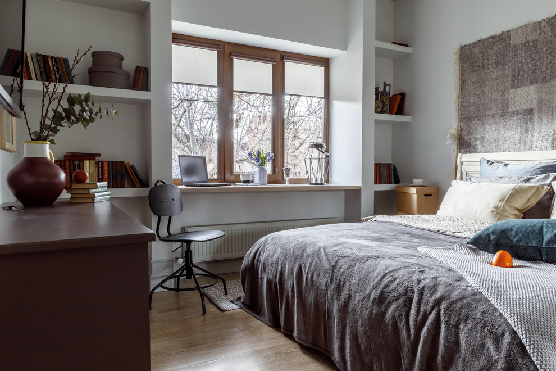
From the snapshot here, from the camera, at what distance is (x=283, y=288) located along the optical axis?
2.10 metres

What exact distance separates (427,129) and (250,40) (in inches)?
82.9

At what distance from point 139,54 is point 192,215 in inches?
59.7

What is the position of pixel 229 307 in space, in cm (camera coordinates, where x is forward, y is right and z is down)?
(260, -34, 87)

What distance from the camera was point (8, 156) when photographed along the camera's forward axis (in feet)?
7.24

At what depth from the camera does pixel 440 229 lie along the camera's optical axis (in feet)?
7.25

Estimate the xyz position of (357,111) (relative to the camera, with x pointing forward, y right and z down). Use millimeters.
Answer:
(3805, 831, -772)

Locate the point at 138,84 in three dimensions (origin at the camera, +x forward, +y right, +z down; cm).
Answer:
(300, -115, -83)

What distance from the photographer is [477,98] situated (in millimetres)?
3449

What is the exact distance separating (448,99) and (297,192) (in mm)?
1819

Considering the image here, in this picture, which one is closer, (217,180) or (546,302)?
(546,302)

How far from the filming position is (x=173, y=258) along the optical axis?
322cm

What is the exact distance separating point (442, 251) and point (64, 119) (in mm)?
2063

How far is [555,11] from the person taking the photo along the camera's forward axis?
2.86 meters

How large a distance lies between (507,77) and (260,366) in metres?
3.13

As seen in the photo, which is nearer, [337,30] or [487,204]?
[487,204]

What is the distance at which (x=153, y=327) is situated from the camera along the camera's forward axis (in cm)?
227

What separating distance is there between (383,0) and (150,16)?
280 cm

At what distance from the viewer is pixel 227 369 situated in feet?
5.86

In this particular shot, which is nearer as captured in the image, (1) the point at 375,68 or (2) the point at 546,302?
(2) the point at 546,302

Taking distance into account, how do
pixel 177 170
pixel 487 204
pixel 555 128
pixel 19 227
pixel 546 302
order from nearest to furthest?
pixel 19 227 < pixel 546 302 < pixel 487 204 < pixel 555 128 < pixel 177 170

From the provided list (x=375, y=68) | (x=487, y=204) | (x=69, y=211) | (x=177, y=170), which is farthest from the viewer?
(x=375, y=68)

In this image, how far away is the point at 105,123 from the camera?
10.1ft
